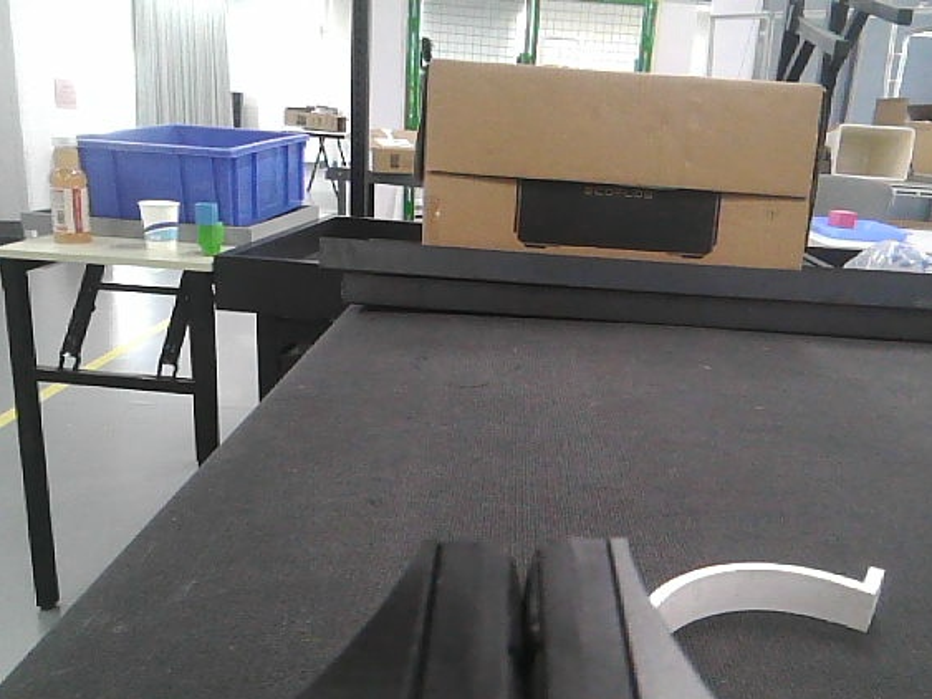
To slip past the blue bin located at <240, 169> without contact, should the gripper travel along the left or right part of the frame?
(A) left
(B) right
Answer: (B) right
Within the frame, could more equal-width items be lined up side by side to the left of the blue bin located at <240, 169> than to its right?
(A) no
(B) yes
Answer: (A) no
